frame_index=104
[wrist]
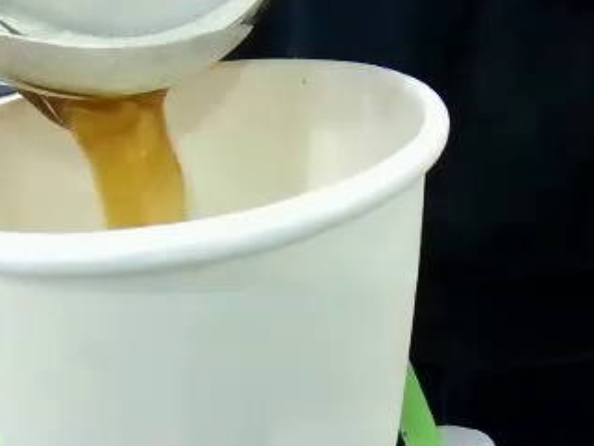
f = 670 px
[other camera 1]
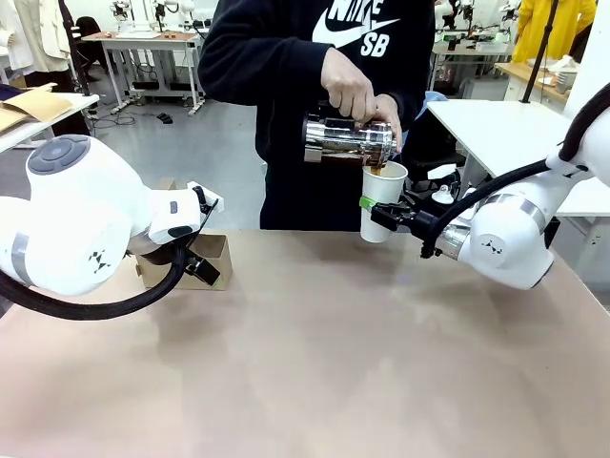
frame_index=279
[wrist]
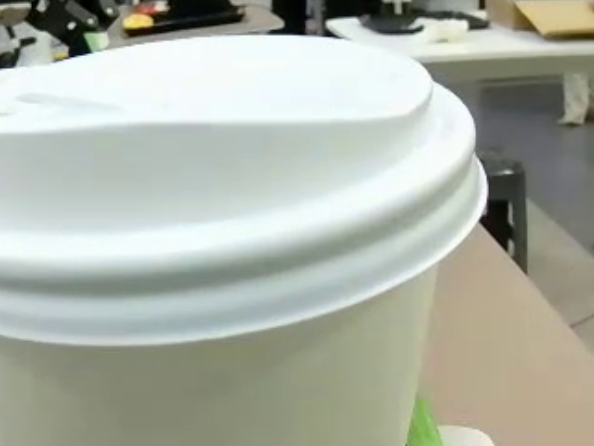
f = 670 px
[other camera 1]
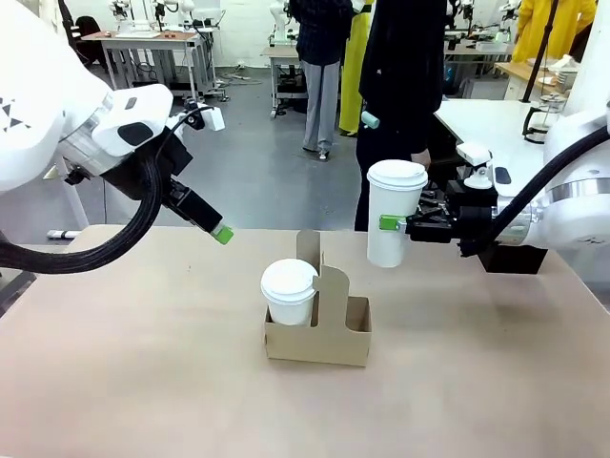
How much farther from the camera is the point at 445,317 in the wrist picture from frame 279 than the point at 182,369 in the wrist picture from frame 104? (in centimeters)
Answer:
50.6 cm.
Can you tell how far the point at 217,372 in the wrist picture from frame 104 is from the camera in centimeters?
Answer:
7.2 cm.
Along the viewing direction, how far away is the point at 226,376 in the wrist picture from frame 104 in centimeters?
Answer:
7.2 cm.
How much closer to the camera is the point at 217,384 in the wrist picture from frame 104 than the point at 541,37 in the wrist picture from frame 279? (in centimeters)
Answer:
161.1 cm.
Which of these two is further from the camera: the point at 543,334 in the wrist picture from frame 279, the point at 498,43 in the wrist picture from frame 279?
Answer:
The point at 498,43 in the wrist picture from frame 279.
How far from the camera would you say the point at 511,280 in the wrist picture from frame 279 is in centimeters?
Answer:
62.1 cm.
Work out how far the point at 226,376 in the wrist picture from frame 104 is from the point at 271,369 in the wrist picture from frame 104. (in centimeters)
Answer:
0.5 cm.
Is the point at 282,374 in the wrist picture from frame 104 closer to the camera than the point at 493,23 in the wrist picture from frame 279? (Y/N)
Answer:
Y.
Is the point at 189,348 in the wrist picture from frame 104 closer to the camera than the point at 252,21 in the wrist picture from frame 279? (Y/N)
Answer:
Y.
